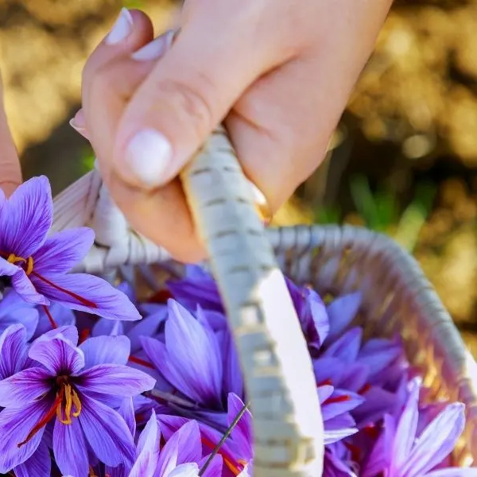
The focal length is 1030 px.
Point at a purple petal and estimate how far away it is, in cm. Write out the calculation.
Location: (86, 295)
Endpoints: (30, 277), (141, 316)
Size in the image = sqrt((141 - 30)**2 + (316 - 277)**2) = 118 px
Physical size ~ 3.4 cm
Depth = focal length * physical size / size in the image = 1030 * 3.4 / 118 = 29.7 cm
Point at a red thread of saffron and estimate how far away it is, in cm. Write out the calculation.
Location: (67, 292)
Endpoints: (32, 273), (96, 307)
Size in the image = sqrt((96 - 32)**2 + (307 - 273)**2) = 72 px
Physical size ~ 2.1 cm
Depth = focal length * physical size / size in the image = 1030 * 2.1 / 72 = 30.0 cm
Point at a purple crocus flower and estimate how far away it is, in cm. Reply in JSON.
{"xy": [37, 250], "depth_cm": 30.6}
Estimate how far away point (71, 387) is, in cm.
30.1
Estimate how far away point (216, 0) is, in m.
0.31
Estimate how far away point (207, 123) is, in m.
0.29
